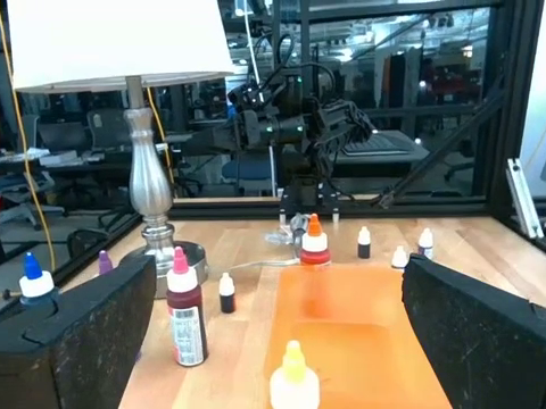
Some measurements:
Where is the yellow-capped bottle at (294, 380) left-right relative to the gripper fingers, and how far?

right: 15 millimeters

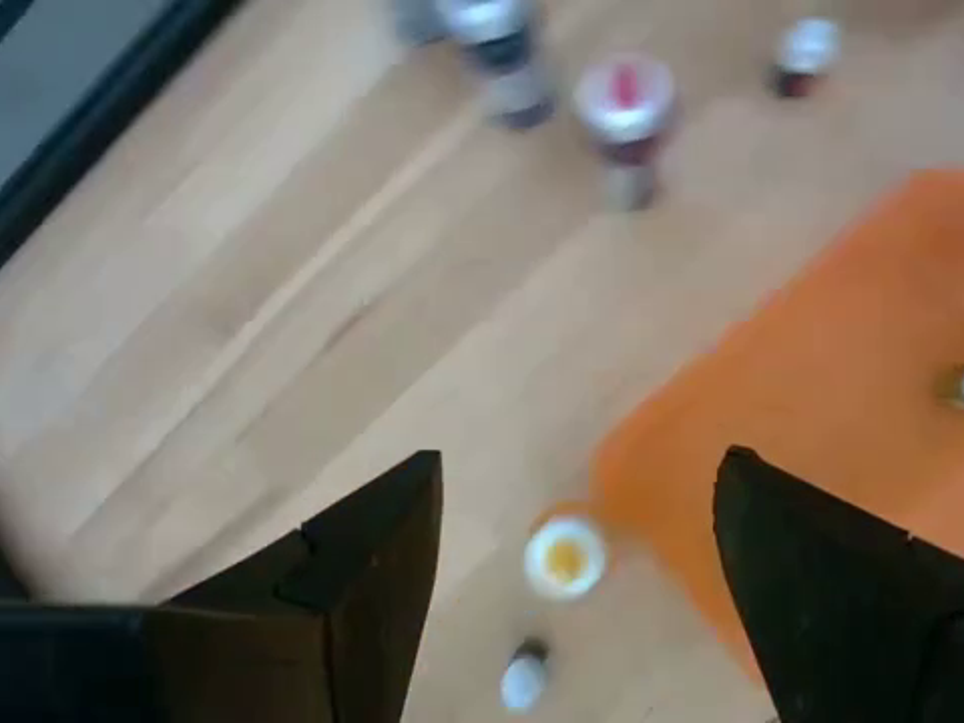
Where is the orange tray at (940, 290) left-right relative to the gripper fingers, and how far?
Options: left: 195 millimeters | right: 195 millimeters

right: 195 millimeters

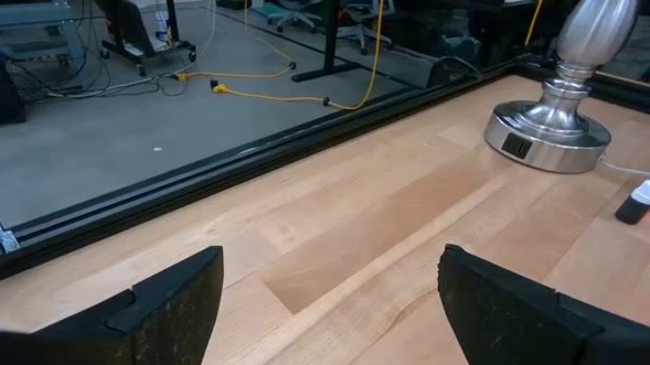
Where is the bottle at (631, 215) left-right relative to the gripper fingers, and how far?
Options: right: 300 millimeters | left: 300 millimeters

right: 300 millimeters

